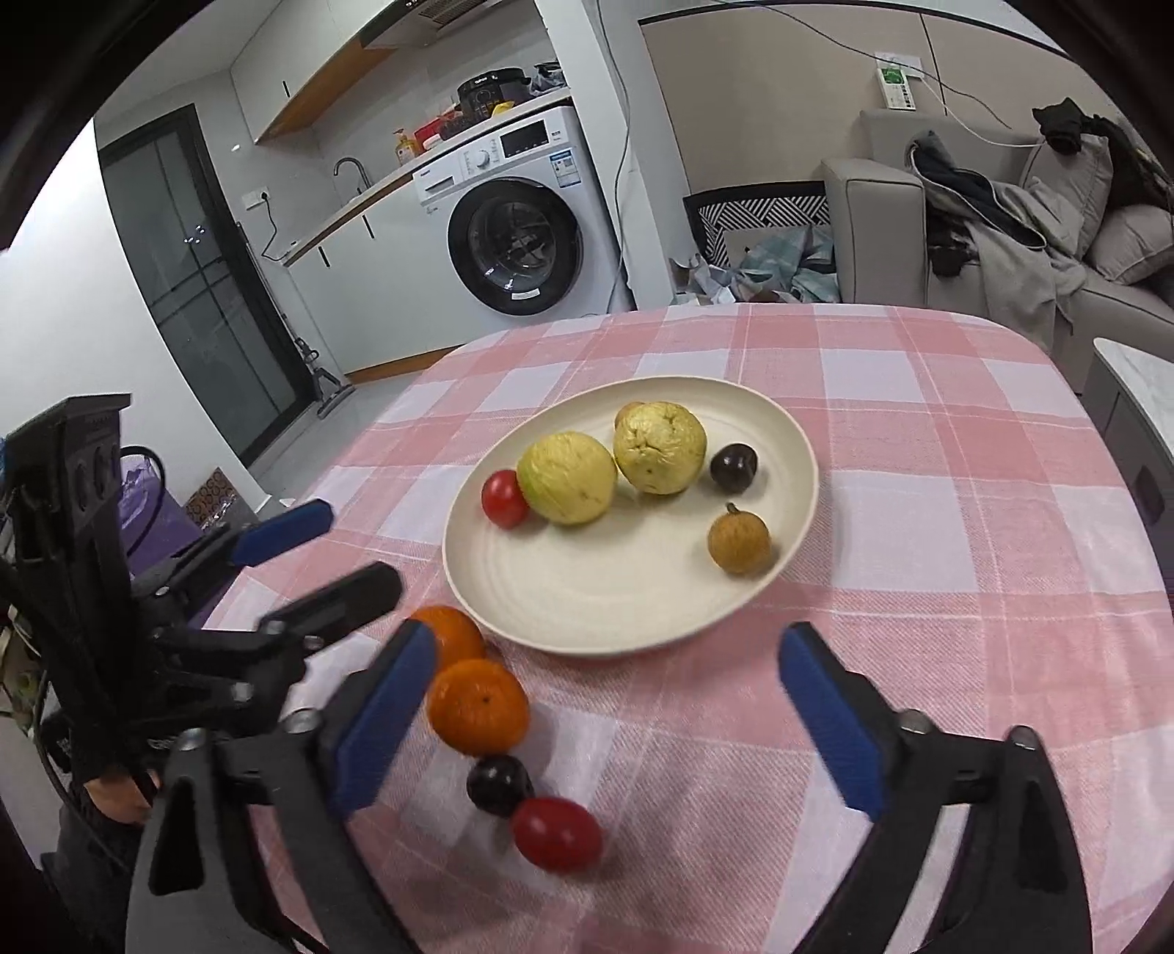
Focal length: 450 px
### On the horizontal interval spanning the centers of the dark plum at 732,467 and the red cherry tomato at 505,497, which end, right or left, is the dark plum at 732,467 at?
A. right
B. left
A

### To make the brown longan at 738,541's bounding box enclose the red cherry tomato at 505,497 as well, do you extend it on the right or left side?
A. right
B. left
B

